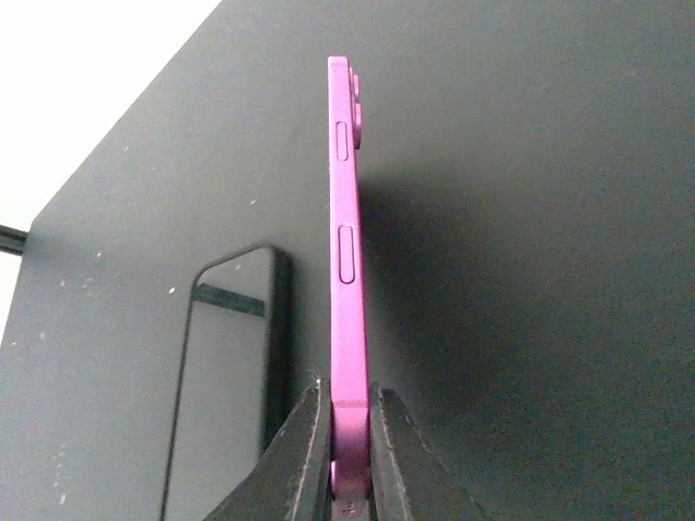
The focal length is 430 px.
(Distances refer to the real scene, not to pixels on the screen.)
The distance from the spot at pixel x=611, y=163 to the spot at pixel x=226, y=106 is 27.0 cm.
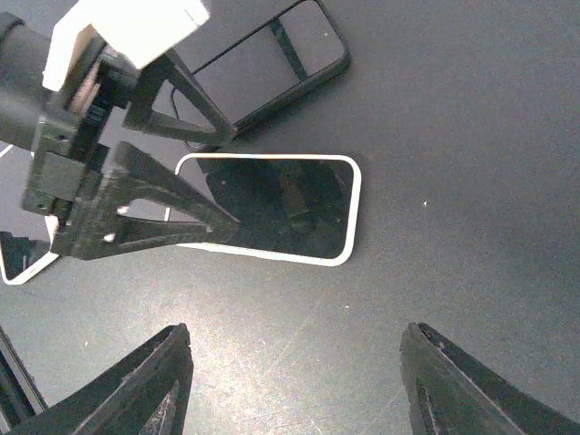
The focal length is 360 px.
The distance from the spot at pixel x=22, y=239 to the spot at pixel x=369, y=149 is 34.9 cm.
